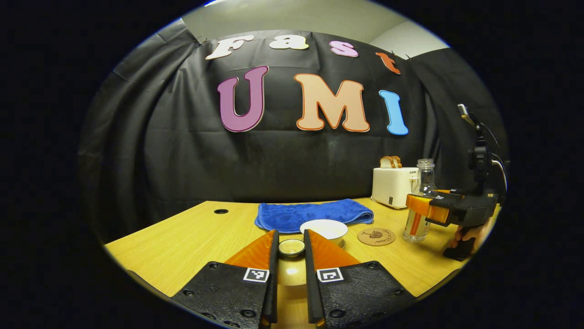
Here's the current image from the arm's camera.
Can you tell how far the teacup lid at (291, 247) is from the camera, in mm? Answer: 115 millimetres, roughly.
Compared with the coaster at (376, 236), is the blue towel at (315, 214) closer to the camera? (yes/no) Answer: no
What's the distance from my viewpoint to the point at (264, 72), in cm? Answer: 43.3 centimetres from the camera.
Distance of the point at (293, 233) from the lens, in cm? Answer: Estimated at 31.6 centimetres.
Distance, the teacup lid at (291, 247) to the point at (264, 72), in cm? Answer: Approximately 59.1 centimetres.
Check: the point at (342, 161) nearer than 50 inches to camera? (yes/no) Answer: yes
